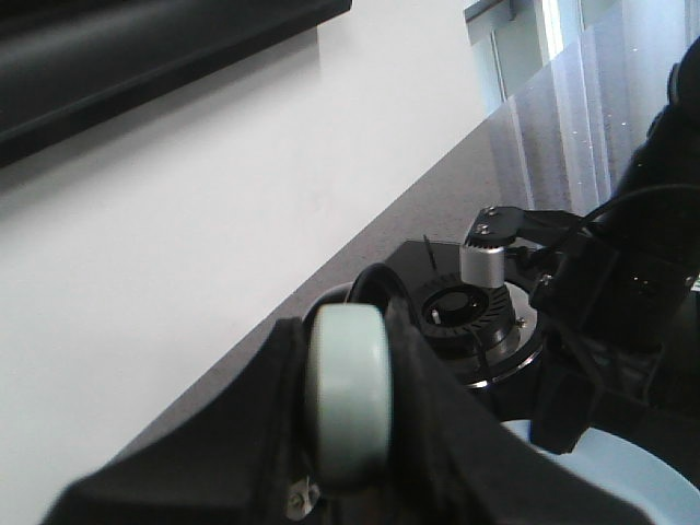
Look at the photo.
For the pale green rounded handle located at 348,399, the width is 1.5 centimeters.
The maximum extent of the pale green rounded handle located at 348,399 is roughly 3.4 centimeters.
